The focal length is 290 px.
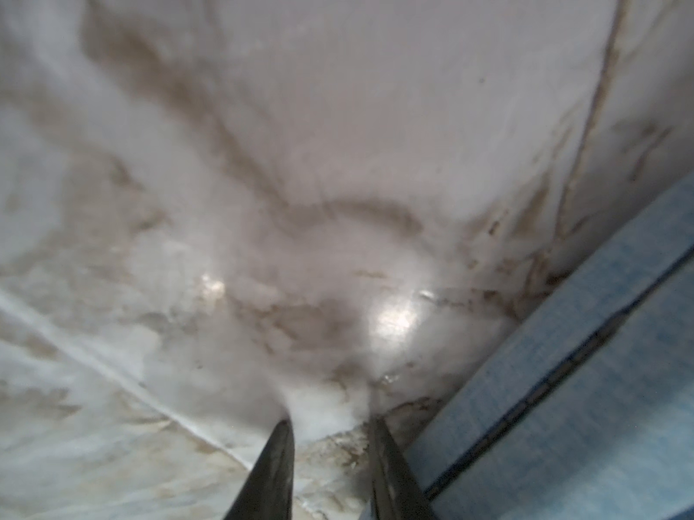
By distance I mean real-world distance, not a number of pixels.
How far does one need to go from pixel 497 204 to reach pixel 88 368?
108mm

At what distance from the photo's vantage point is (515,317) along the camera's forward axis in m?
0.081

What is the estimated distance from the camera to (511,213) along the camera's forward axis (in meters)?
0.068

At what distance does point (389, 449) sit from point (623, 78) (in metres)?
0.091

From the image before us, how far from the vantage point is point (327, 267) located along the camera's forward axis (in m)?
0.068

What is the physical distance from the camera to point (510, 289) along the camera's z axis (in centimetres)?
7.7

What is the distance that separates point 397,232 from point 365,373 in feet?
0.135

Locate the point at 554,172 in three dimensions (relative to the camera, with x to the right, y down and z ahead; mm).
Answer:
(44, -17, 65)

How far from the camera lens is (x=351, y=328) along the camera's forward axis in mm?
77

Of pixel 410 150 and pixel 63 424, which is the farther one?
pixel 63 424

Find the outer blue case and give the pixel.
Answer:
(597, 338)

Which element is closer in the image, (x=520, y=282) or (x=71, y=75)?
(x=71, y=75)

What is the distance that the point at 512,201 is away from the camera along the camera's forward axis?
0.219ft

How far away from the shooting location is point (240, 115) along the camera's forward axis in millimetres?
53

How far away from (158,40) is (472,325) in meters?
0.089

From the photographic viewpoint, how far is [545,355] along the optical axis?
6.5 cm

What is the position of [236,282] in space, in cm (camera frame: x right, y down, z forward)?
(-2.6, 0.5, 6.7)
